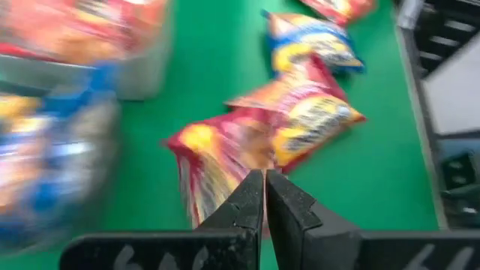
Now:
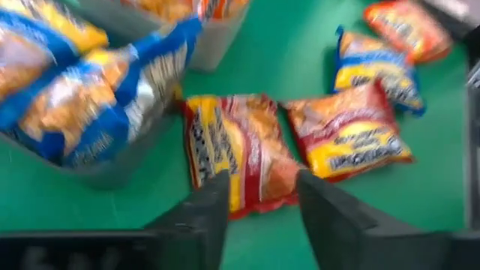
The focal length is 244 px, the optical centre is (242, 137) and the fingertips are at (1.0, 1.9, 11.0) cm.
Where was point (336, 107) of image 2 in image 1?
[280, 92]
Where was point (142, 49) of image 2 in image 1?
[63, 109]
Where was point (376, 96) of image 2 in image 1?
[315, 69]
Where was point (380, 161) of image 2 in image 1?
[336, 129]
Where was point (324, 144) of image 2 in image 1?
[279, 131]
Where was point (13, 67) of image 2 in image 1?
out of view
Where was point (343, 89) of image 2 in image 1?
[282, 70]
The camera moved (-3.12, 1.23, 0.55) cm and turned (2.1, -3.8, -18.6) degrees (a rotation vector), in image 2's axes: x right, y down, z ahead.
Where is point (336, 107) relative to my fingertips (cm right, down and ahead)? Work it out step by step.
Same point in image 1: (280, 92)
Lens distortion: small
Without the rotation = (280, 92) rotated by (-2.1, 3.8, 18.6) degrees = (307, 118)
Shift in x = 307 - 336 = -29 px
Pixels from centre = 307 - 242 = 65 px
Depth = (focal length * move right - pixels from centre * move ahead) / shift = (244 * (-3.12) - 65 * 0.55) / (-29) = (-761.28 - 35.75) / (-29) = -797.03 / (-29) = 27.5 cm
Right of the camera = (x - centre x) * depth / focal length = (336 - 242) * 27.5 / 244 = 10.6 cm
Down from the camera = (y - centre y) * depth / focal length = (107 - 137) * 27.5 / 244 = -3.4 cm
Offset = (right, down, depth) - fingertips = (10.6, -3.4, 27.5) - (1.0, 1.9, 11.0) = (9.6, -5.3, 16.5) cm
Between the fingers? no
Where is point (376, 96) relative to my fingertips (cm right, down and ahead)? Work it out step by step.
Same point in image 1: (315, 69)
Lens distortion: small
Without the rotation = (315, 69) rotated by (-2.1, 3.8, 18.6) degrees = (349, 107)
Shift in x = 349 - 376 = -27 px
Pixels from centre = 349 - 242 = 107 px
Depth = (focal length * move right - pixels from centre * move ahead) / shift = (244 * (-3.12) - 107 * 0.55) / (-27) = (-761.28 - 58.85) / (-27) = -820.13 / (-27) = 30.4 cm
Right of the camera: about 17.0 cm
Down from the camera: about -5.2 cm
Offset = (right, down, depth) - fingertips = (17.0, -5.2, 30.4) - (1.0, 1.9, 11.0) = (16.0, -7.1, 19.4) cm
Between the fingers? no
